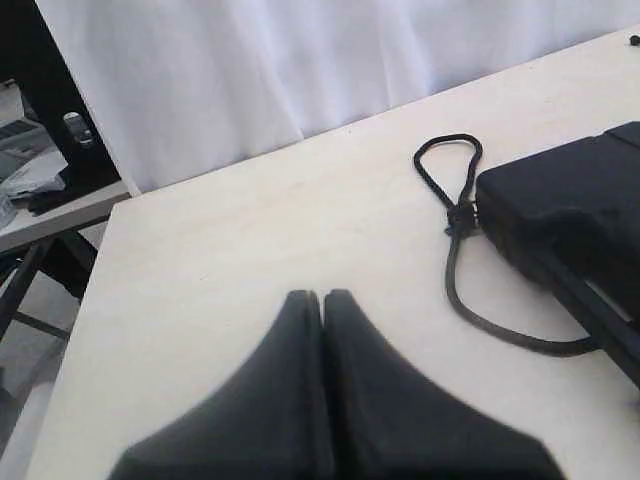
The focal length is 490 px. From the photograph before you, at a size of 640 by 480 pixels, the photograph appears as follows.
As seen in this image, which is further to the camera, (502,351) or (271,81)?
(271,81)

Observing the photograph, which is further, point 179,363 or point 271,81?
point 271,81

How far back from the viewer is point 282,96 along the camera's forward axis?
62.7cm

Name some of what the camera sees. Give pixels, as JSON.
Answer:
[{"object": "cord", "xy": [460, 216]}]

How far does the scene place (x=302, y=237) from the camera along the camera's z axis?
0.485 m

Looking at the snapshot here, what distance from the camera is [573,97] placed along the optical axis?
0.570 m

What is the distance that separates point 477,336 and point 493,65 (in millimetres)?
473

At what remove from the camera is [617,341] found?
0.248m

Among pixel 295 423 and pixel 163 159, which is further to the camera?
pixel 163 159

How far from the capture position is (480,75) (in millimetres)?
687

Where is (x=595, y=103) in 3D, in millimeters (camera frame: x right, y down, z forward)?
(304, -125, 546)

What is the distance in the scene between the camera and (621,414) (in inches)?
10.46

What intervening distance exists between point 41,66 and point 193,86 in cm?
24.1

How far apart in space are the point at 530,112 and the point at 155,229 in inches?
17.95

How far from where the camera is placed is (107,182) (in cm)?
76.4

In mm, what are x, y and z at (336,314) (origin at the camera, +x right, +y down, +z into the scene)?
(4, 20, 101)

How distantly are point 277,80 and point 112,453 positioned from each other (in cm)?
44.2

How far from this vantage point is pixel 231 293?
444 millimetres
